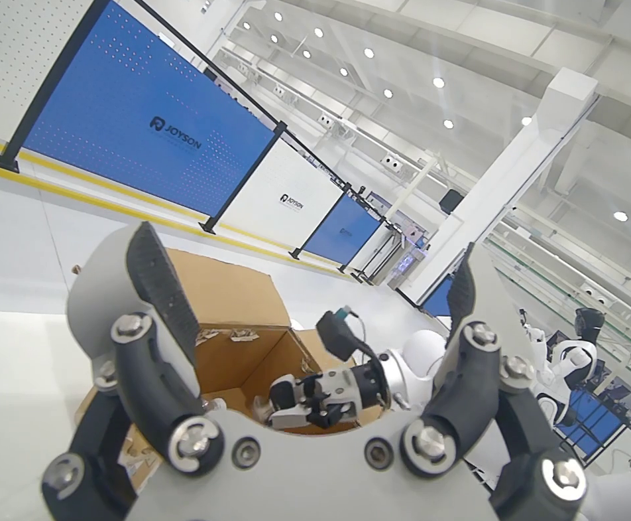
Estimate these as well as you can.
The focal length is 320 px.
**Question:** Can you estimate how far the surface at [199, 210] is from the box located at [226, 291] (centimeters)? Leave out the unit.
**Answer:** 230

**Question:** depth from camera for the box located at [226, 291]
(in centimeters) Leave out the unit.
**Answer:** 52

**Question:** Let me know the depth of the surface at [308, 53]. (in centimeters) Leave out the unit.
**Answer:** 893

